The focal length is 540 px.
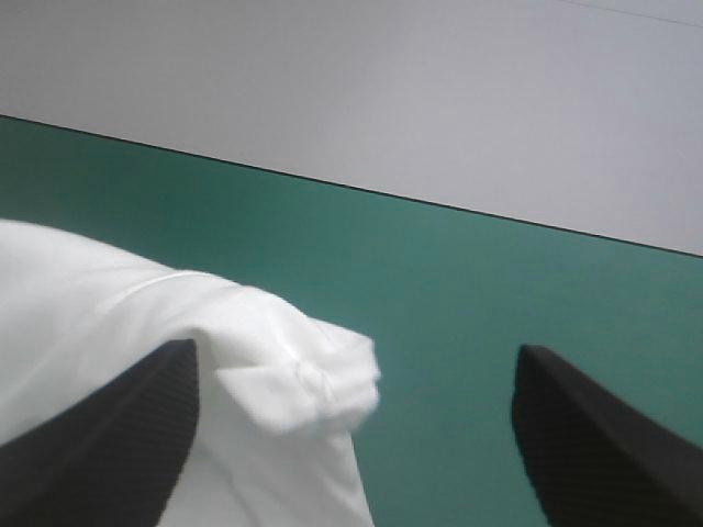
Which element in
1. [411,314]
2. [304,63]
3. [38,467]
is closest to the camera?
[38,467]

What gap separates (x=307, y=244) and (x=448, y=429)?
0.443 ft

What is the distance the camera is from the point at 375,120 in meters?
0.40

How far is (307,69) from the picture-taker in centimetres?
42.0

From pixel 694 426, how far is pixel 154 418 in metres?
0.31

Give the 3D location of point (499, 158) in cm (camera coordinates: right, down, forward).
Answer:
(10.7, -5.7, 39.1)

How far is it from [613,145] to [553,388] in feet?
1.18

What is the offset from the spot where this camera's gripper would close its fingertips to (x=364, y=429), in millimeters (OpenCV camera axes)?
(6, 67, 159)

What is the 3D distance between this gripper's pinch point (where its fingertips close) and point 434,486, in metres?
0.18

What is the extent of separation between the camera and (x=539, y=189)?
0.38m

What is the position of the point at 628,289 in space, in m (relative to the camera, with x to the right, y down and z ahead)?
(0.172, 0.032, 0.340)

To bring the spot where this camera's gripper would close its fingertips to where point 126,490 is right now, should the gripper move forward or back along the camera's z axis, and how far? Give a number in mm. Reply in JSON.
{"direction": "back", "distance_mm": 34}

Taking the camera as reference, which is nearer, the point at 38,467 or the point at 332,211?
the point at 38,467

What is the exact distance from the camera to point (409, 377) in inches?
11.74

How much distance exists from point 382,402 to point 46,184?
24.7cm

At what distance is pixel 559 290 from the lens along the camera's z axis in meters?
0.34

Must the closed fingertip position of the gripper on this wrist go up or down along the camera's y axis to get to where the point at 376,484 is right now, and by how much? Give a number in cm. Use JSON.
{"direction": "down", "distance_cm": 8.9}

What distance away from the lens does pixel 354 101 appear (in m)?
0.41

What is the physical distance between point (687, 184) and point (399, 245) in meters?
0.22

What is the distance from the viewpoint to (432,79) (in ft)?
1.41

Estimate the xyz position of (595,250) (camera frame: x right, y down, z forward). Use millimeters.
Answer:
(159, 9, 354)

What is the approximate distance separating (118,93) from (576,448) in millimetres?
385

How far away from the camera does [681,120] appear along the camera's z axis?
0.43 m

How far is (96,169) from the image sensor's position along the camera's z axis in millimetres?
355

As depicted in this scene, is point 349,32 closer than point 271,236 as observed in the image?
No

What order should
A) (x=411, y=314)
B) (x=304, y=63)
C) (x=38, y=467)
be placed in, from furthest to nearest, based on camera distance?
1. (x=304, y=63)
2. (x=411, y=314)
3. (x=38, y=467)

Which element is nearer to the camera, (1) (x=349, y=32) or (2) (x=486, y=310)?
(2) (x=486, y=310)
